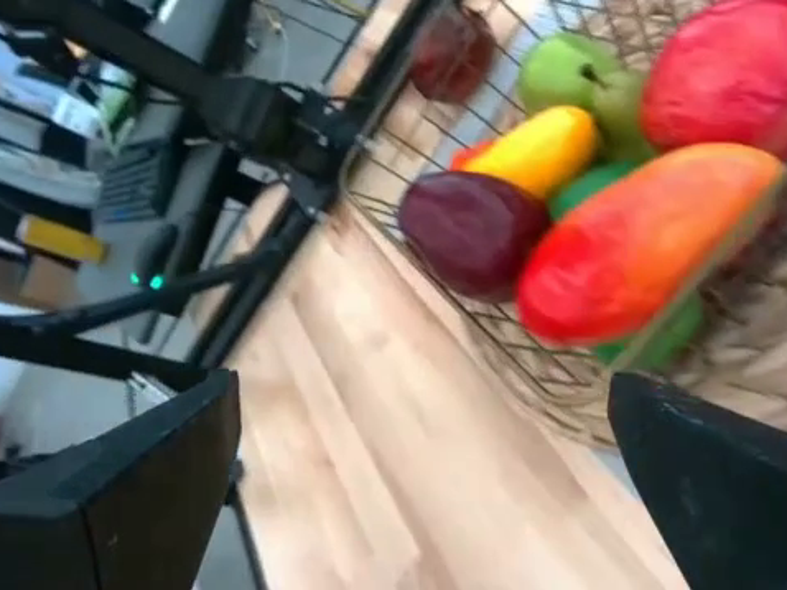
- approach-axis distance from the jaw tips to the dark red fruit seen at (473, 221): 17.7cm
- fingertip-to-dark red fruit seen at (473, 221) lateral offset: right: 3.6cm
- left or right from the fingertips to the red apple seen at (751, 73): right
- the red apple seen at (751, 73) offset from the jaw tips along pointing direction: 14.7cm
